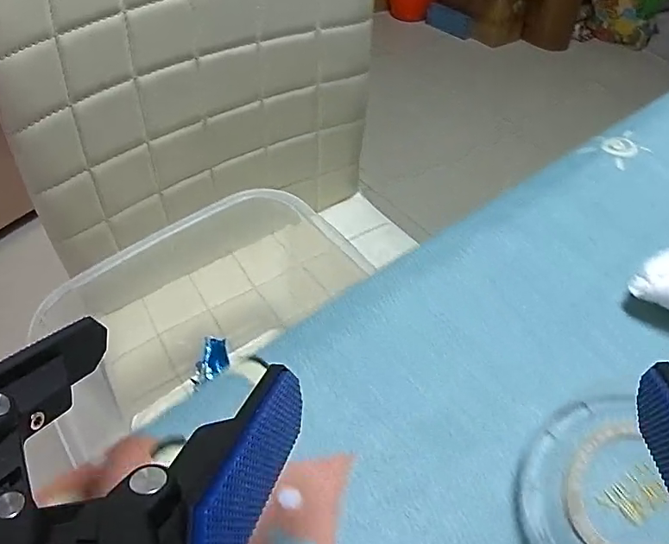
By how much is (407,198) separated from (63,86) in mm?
1070

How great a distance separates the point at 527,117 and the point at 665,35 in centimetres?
144.5

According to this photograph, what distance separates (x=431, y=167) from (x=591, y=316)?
1.30 m

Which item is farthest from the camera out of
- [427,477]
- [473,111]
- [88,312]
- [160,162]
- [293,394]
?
[473,111]

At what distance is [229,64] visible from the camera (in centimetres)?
47.7

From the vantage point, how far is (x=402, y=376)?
18.7 cm

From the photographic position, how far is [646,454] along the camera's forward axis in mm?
158

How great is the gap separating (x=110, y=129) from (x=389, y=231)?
0.36m

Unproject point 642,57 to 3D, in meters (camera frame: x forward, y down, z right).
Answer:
(2.027, -1.011, 1.391)

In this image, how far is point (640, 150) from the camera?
27.7 cm

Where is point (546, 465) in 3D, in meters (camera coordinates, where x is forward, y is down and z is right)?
(0.160, 0.066, 0.068)

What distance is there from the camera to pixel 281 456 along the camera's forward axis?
0.366ft

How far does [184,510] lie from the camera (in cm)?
7.8

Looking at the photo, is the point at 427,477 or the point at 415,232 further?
the point at 415,232

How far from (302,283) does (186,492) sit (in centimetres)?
52.9

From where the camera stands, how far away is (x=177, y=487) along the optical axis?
3.20 inches

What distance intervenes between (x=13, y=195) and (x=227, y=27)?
1.15 m

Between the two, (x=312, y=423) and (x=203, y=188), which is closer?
(x=312, y=423)

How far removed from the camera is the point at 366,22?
1.687ft

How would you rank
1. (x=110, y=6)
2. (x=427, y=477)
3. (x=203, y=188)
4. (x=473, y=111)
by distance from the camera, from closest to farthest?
1. (x=427, y=477)
2. (x=110, y=6)
3. (x=203, y=188)
4. (x=473, y=111)

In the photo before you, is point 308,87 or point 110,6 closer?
point 110,6

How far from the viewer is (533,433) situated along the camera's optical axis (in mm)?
168

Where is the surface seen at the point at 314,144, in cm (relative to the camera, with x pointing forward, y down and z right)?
(59.8, -14.4, -2.6)
